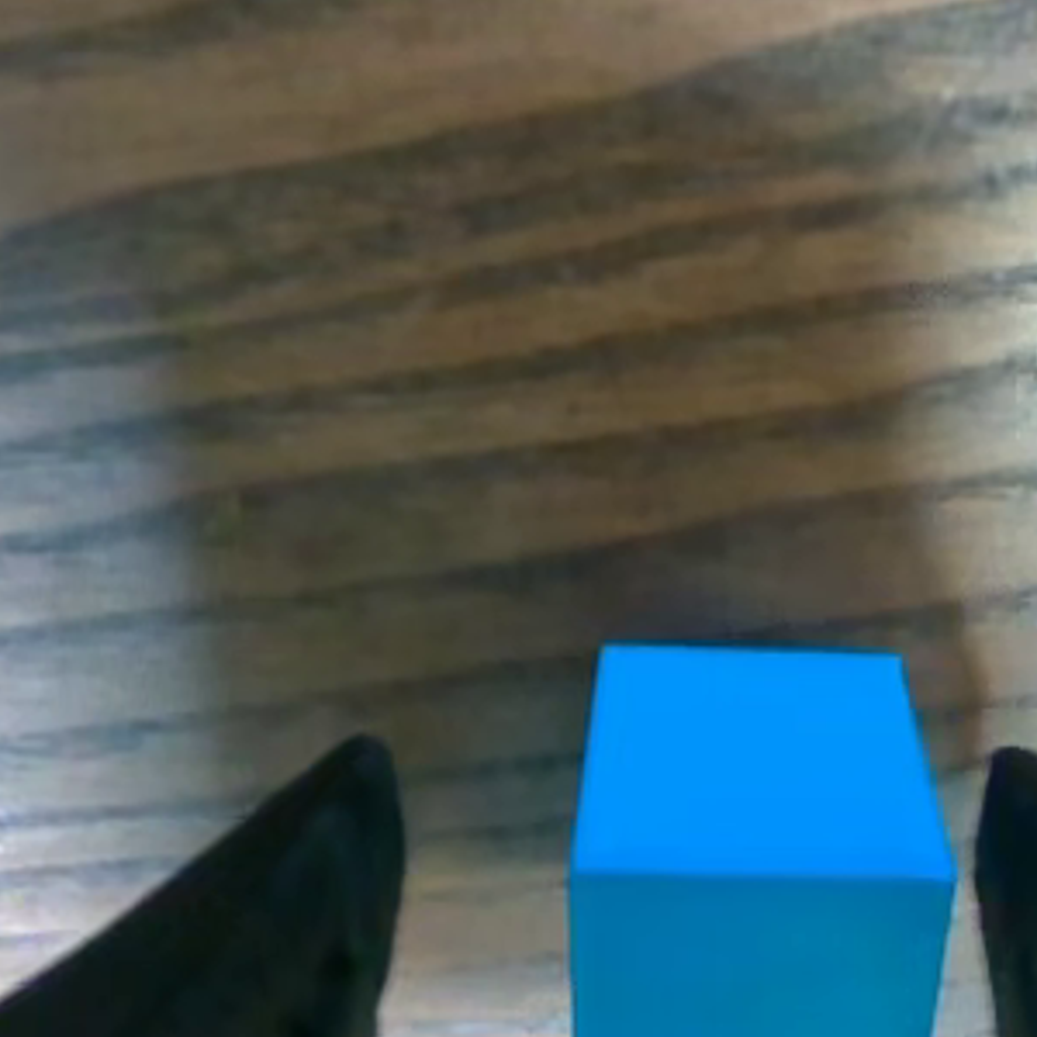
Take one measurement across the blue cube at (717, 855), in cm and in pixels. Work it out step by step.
Physical size ≈ 2.5 cm
Opposite edges: (572, 855), (952, 855)
Size in pixels = 952 - 572 = 380 px
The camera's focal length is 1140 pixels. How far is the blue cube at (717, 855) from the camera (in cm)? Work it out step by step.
Distance = focal length · physical size / size in pixels = 1140 · 2.5 / 380 = 7.5 cm
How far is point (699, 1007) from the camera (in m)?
0.077
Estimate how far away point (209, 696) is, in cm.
9.9
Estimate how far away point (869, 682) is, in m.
0.092
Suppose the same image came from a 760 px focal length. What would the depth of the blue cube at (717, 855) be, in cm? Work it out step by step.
Distance = focal length · physical size / size in pixels = 760 · 2.5 / 380 = 5.0 cm
